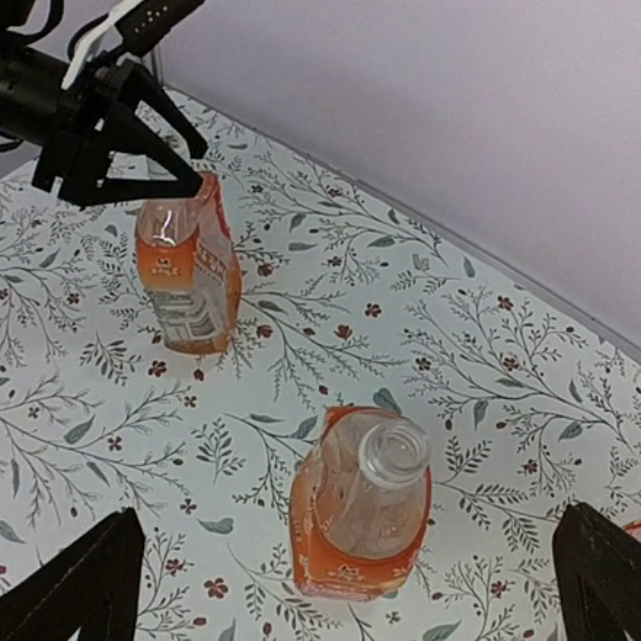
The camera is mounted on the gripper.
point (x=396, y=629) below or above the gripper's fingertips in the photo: below
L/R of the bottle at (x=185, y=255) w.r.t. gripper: left
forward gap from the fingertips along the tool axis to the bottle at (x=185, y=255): 244 mm
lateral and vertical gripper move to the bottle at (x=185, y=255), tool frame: 106 mm to the left and 32 mm down
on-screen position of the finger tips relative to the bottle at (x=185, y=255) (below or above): below
